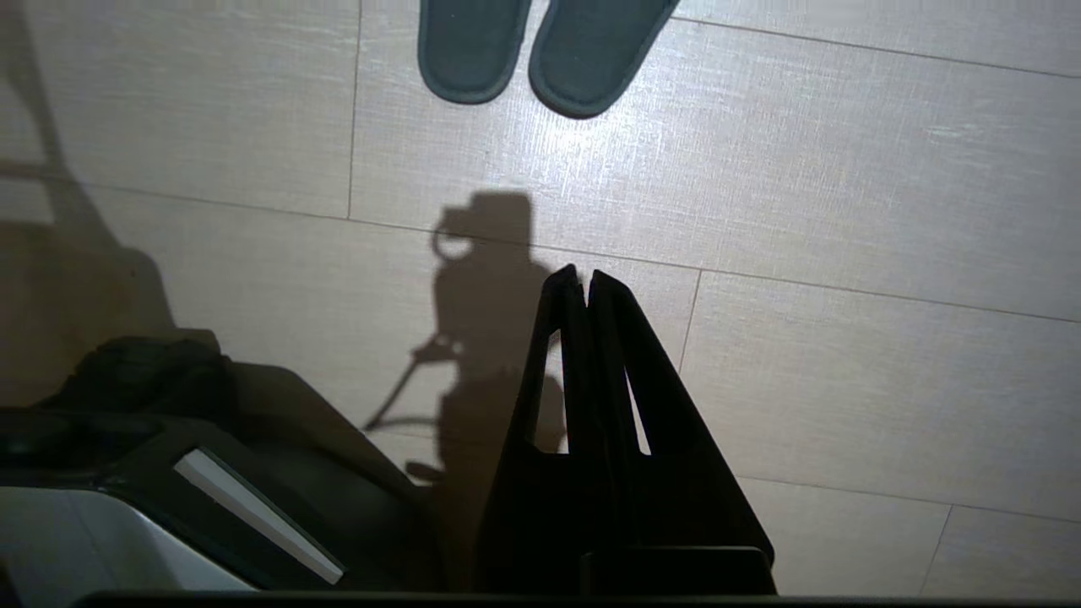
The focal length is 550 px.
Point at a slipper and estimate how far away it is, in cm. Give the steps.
Position in the image: (470, 28)
Opposite edges: (418, 51), (518, 51)
Apparent size = 518 - 418 = 100 px
True size ≈ 8.0 cm
Distance from the camera = focal length * true size / apparent size = 550 * 8.0 / 100 = 44.0 cm
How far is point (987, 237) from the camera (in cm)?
47.4
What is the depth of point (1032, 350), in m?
0.50
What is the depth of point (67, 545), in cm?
26.9
